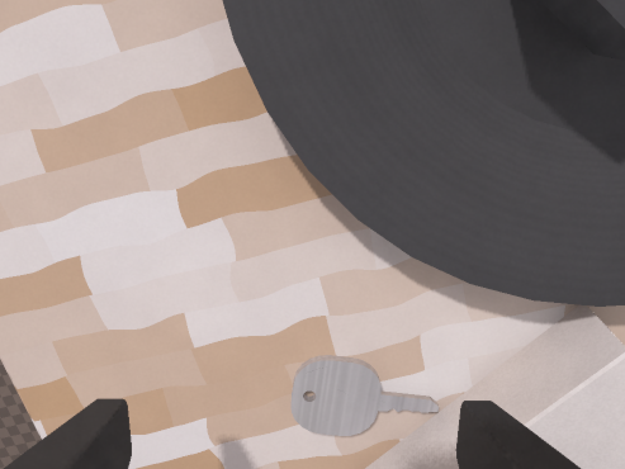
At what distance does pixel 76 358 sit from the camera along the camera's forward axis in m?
0.19

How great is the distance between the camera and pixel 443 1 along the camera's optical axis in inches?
6.04

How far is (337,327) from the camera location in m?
0.19

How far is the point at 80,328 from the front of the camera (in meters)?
0.19

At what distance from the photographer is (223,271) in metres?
0.18

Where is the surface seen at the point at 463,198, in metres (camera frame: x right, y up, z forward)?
(0.038, 0.009, 0.162)

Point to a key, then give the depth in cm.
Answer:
(345,396), 19.3 cm

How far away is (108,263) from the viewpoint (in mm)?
181

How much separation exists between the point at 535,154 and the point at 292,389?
9.9cm

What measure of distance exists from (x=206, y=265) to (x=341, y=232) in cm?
4.0

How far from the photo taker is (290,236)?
17.8cm

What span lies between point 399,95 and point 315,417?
0.10 metres

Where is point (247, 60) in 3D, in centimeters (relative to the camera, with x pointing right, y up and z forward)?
(-1.5, 4.0, 14.6)

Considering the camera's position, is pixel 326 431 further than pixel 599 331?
Yes

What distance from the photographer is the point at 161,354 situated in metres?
0.19

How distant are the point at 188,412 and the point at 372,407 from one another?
0.06 m
